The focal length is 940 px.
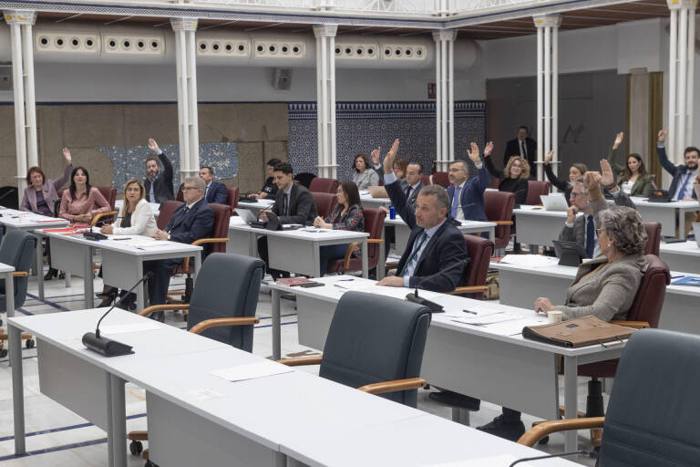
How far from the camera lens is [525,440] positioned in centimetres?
308

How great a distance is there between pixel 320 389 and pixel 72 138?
12.7 m

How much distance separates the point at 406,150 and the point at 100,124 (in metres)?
6.11

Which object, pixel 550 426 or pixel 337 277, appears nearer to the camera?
pixel 550 426

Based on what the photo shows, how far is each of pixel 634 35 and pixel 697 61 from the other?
134 centimetres

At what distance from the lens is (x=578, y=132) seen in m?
17.7

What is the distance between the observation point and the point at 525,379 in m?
4.35

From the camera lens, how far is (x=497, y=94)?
1917 cm

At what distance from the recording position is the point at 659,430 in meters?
2.87

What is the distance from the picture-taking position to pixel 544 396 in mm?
4250

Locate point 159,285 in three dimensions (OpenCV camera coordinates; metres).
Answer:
(-1.67, 0.46, 8.30)

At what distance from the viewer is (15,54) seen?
12414 mm

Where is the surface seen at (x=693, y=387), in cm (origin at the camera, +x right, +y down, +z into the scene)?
(102, 46, 280)

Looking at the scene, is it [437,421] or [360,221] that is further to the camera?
[360,221]

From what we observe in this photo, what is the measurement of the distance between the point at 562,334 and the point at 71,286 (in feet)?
25.3

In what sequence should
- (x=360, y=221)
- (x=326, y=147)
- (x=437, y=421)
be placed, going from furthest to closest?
(x=326, y=147) > (x=360, y=221) > (x=437, y=421)

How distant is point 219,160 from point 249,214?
7.07 m

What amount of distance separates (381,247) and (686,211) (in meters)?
3.61

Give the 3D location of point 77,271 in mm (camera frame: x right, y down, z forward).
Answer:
(-2608, 363, 9047)

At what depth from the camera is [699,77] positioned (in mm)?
15023

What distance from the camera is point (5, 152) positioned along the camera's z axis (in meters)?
14.6

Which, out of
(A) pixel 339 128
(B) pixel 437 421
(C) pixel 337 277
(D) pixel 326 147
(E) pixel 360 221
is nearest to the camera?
(B) pixel 437 421

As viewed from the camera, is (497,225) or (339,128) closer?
(497,225)
